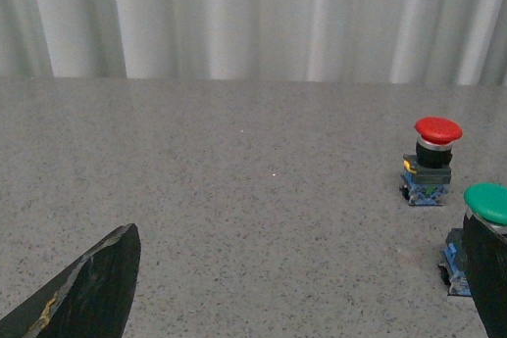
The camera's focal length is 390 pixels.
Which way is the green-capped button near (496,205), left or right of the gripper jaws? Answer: Right.
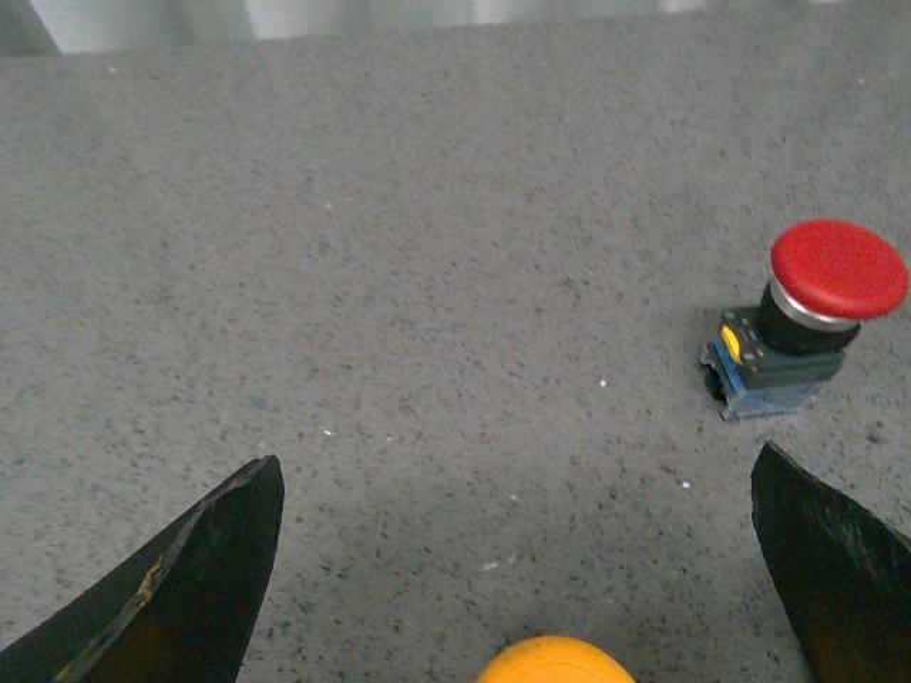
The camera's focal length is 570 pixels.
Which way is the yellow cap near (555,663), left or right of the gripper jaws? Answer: Right.
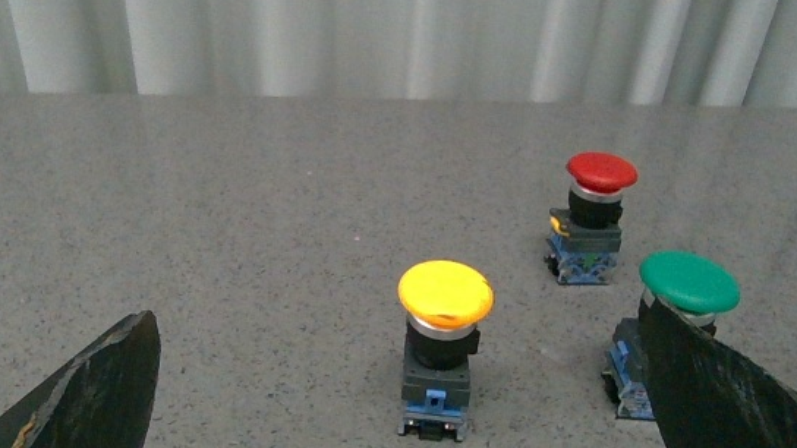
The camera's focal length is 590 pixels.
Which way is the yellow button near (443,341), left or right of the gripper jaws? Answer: Right.
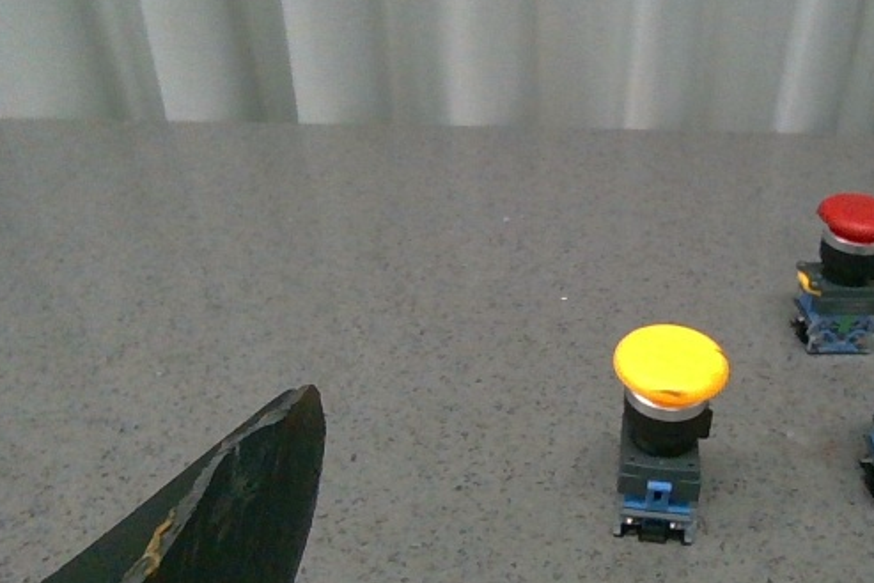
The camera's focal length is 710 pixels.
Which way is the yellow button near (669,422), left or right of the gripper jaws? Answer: Right.
